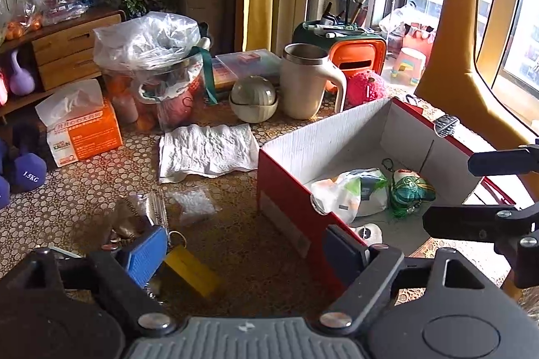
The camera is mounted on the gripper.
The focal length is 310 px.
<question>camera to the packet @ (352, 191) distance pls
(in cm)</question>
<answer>38.9 cm.</answer>
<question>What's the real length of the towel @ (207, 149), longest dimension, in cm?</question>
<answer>17.0 cm.</answer>
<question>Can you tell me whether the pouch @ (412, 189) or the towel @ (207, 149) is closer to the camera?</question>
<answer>The pouch.</answer>
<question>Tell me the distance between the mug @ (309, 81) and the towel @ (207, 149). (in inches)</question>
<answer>8.7 in.</answer>
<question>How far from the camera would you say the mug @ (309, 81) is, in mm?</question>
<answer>549 mm.</answer>
